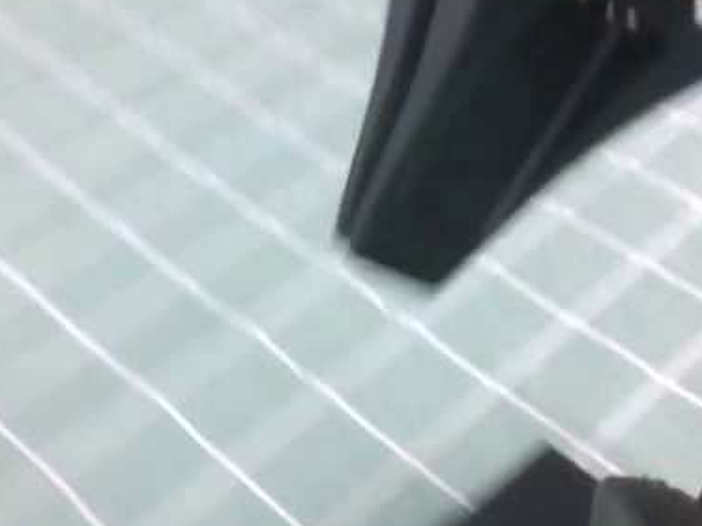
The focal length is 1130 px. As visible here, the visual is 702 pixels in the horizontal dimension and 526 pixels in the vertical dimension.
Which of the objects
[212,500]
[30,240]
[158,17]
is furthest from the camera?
[158,17]

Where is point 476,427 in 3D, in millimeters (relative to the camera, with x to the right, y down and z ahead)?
(42, 55, 379)

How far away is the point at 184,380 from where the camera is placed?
0.386 meters

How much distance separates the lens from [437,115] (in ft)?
0.614

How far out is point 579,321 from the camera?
0.415m

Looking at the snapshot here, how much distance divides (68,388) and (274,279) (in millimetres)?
88

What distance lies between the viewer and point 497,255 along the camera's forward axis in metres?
0.438

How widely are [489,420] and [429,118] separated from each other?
0.210 meters

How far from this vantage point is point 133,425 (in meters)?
0.372

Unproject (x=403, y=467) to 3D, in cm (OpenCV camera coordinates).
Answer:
(1.7, 6.6, 36.6)

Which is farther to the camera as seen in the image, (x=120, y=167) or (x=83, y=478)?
(x=120, y=167)

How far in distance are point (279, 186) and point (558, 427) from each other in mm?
152

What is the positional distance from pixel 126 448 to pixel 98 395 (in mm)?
25

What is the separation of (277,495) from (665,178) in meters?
0.218

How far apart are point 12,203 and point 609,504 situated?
1.232ft

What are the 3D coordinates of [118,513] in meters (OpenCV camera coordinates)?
(-0.073, 0.079, 0.348)

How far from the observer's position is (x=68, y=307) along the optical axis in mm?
408

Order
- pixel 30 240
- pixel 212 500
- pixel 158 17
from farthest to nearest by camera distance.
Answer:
pixel 158 17 → pixel 30 240 → pixel 212 500

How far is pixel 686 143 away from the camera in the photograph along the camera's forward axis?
1.612 feet

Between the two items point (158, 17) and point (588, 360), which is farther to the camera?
point (158, 17)

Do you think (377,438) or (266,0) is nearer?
(377,438)

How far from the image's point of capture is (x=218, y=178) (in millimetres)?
461

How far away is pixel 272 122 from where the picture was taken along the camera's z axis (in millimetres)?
489
